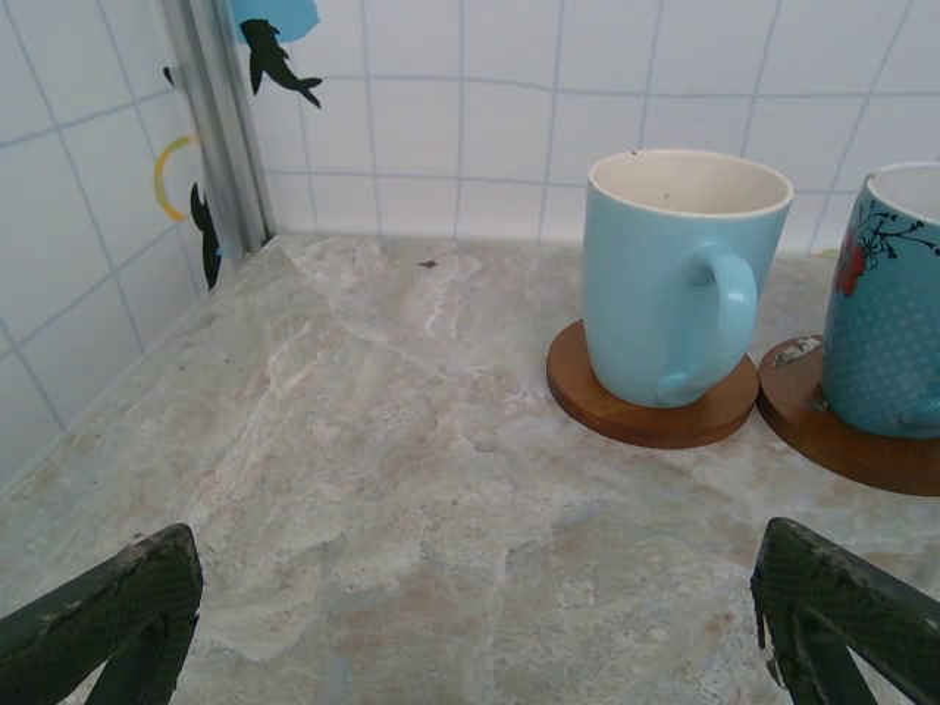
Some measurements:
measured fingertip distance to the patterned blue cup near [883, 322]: 218mm
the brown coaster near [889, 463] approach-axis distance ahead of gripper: 130mm
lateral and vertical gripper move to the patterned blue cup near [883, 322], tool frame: 165mm right; 21mm down
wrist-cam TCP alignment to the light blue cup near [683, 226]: 77mm right; 18mm up
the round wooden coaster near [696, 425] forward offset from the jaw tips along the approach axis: 157mm
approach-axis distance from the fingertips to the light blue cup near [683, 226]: 140mm
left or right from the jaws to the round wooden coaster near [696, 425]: right
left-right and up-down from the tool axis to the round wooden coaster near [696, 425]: 106mm right; 82mm down
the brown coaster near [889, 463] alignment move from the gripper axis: 182mm right; 83mm down
